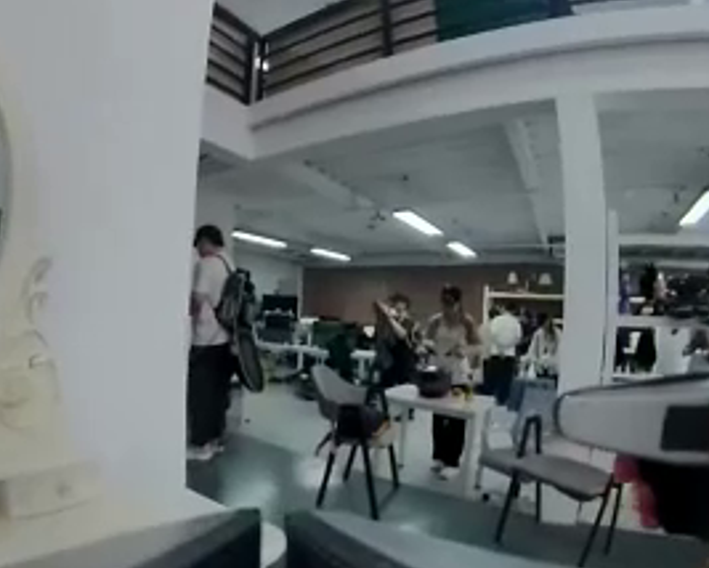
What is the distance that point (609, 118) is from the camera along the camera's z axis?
99.80 inches

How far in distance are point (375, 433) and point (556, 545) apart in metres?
1.07

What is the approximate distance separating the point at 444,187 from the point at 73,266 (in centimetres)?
397.9

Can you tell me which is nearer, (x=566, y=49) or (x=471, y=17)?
(x=566, y=49)

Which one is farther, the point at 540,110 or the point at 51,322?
the point at 540,110

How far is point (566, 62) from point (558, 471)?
2.12m

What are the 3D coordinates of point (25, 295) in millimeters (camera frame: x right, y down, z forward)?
(-530, 12, 518)

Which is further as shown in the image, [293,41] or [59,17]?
[293,41]

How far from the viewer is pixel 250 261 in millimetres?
4803

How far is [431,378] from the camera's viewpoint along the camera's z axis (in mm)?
2954

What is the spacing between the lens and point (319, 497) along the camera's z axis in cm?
203.0

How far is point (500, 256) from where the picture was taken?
5148mm

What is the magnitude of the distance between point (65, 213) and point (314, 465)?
2.41m

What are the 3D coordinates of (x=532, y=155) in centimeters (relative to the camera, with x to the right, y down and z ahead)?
(147.5, -105.7, 321.5)

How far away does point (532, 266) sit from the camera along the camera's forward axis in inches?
195.25

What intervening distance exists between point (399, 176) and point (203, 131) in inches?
78.58

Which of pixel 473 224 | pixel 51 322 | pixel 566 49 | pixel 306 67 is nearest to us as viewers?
pixel 51 322

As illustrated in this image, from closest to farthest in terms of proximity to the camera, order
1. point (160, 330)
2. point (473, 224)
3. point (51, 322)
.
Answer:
point (51, 322) < point (160, 330) < point (473, 224)

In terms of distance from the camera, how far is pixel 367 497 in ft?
6.95

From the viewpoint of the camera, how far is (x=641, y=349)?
2.37m

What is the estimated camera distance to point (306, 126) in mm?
2837

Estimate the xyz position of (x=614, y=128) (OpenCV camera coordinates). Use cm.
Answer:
(190.5, -112.5, 268.1)

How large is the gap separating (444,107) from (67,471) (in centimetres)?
254.3
